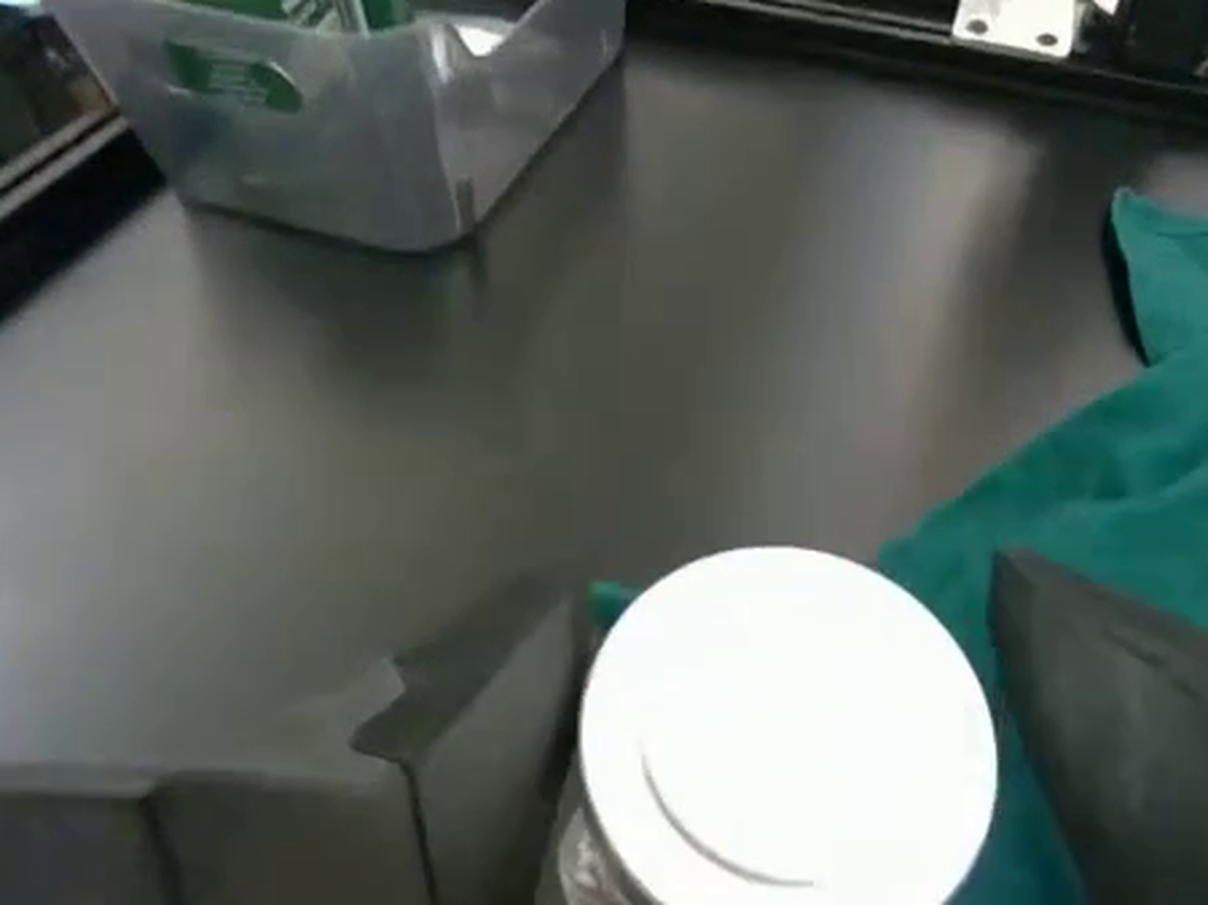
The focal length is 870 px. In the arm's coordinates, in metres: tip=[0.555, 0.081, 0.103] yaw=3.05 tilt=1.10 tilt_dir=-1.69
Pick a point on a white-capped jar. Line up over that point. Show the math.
White-capped jar: pixel (793, 753)
Where the gripper would land: (794, 581)
Gap right in the image ≈ -0.003 m
Gap up in the image ≈ -0.026 m
Image right, in the arm's axes = (cos(yaw), sin(yaw)) = (cos(3.05), sin(3.05)) = (-0.996, 0.091)
Image up, in the arm's axes = (-sin(yaw), cos(yaw)) = (-0.091, -0.996)
Move = gap right × image right + gap up × image up = -0.003 × (-0.996, 0.091) + (-0.026) × (-0.091, -0.996) = (0.005, 0.026) m
Goal = tip + move = (0.555, 0.081) + (0.005, 0.026) = (0.560, 0.107) m
Length of the move = √(0.005² + 0.026²) = 0.026 m
Lined up to begin with (within 0.02 m)? 0.026 ≥ 0.02, so no
